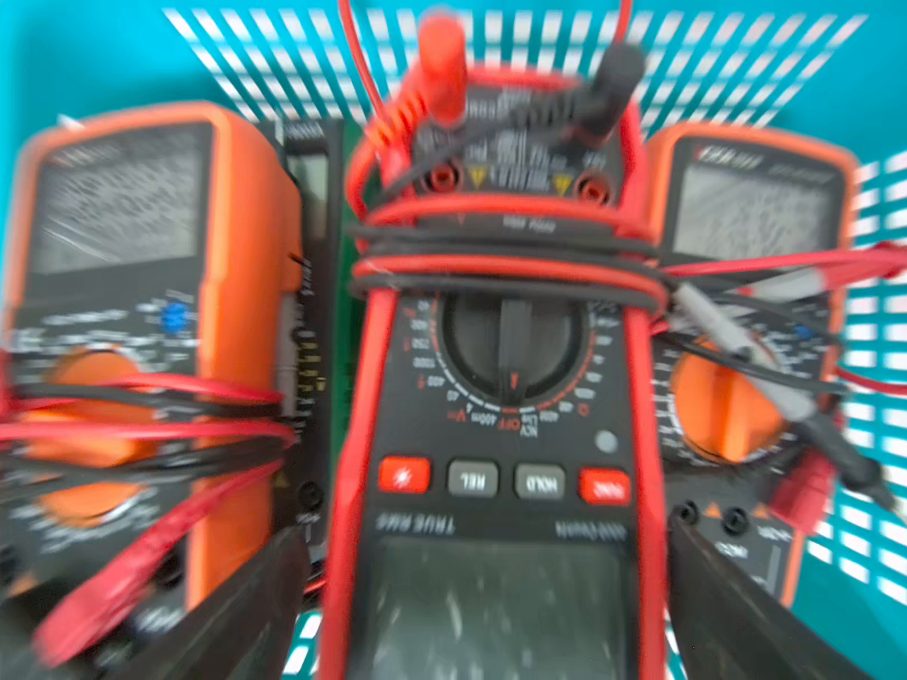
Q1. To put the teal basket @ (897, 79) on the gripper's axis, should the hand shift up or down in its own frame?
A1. up

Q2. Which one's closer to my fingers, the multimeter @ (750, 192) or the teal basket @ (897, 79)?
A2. the multimeter

